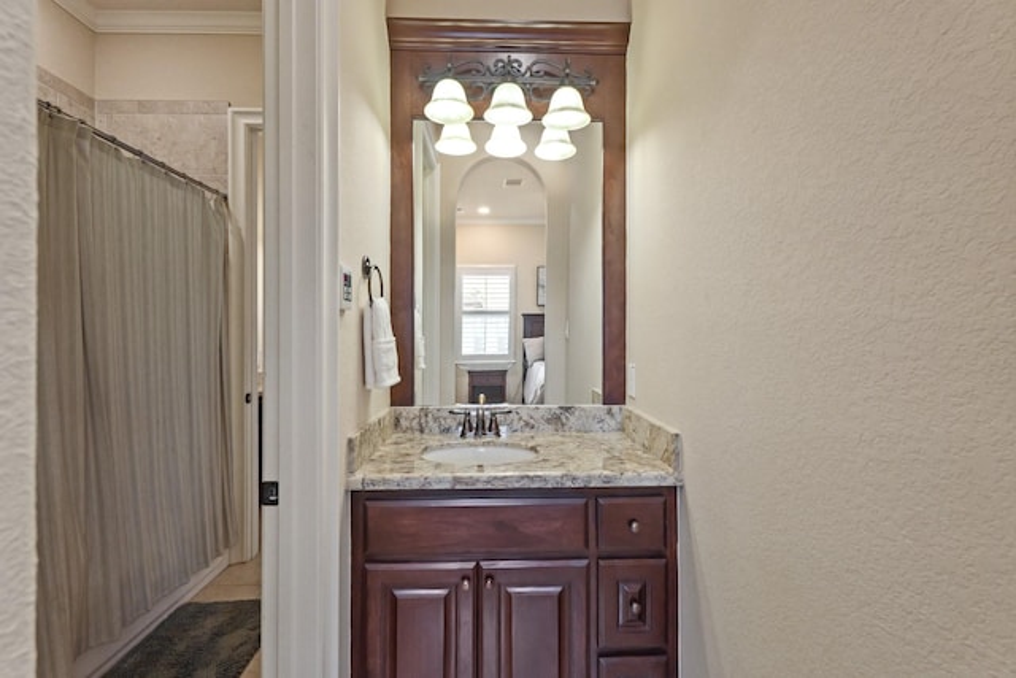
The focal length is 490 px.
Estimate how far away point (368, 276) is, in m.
1.620
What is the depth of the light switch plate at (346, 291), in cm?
133.4
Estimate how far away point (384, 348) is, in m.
1.555
